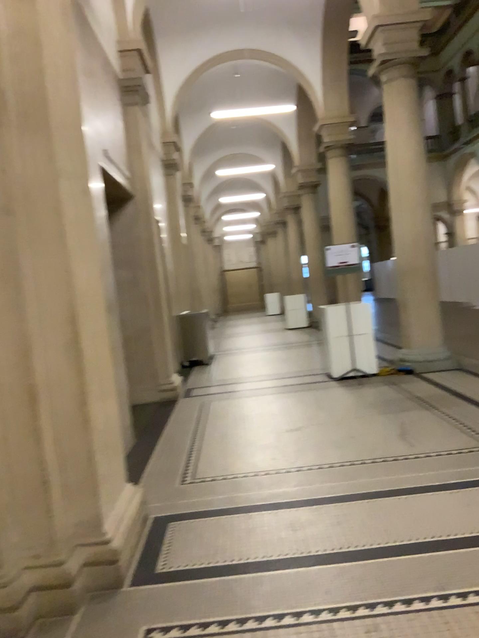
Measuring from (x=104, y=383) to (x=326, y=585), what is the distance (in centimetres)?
156

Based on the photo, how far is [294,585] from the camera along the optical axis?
8.05 feet

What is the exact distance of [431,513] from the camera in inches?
118

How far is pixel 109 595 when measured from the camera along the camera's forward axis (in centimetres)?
256

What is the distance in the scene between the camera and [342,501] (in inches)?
130

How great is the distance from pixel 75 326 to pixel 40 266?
335mm

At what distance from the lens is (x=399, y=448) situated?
414 centimetres

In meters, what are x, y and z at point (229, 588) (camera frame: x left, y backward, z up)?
(0.05, -2.49, -1.26)

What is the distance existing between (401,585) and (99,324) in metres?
2.02

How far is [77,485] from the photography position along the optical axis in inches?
107

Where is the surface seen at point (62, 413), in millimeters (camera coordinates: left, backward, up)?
(878, -2637, -477)

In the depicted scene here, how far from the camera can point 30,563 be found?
95.9 inches

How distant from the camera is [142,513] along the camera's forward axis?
345cm

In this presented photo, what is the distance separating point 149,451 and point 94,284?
227 centimetres

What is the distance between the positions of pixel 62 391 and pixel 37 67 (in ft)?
5.29

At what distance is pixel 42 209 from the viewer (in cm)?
264

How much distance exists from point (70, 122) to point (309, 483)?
2.71 metres

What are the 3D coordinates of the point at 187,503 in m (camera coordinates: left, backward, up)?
(0.35, -3.52, -1.23)
